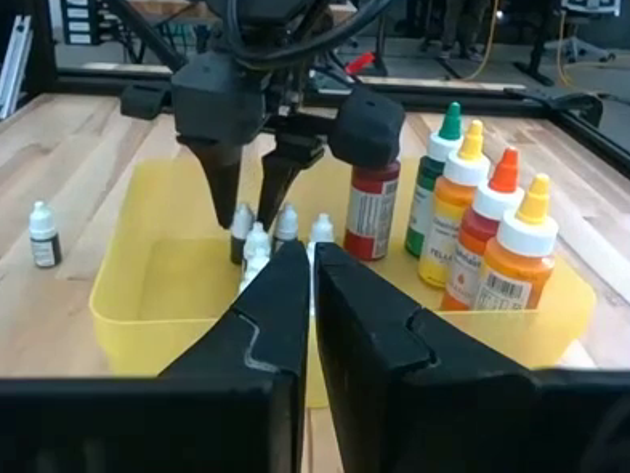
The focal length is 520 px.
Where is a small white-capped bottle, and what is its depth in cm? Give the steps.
Pixel: (45, 249)
Endpoints: (38, 202), (49, 266)
Size in pixels = sqrt((49 - 38)^2 + (266 - 202)^2) = 65 px
True size: about 4.7 cm
Depth = focal length * true size / size in pixels = 520 * 4.7 / 65 = 37.6 cm
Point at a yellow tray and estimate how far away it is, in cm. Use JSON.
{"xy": [164, 294], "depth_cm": 35.6}
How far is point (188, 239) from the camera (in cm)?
41.7
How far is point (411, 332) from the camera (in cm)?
6.9
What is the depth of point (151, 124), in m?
0.66
